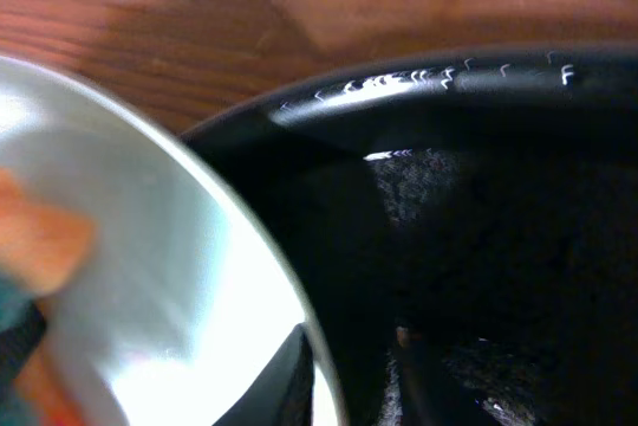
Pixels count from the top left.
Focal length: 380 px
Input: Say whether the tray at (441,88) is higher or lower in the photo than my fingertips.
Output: higher
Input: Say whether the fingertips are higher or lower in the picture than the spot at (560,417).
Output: higher
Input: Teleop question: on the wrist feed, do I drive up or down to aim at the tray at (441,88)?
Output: up
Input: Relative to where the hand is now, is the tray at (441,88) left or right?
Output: right
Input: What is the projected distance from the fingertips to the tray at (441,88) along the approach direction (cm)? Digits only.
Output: 1.0
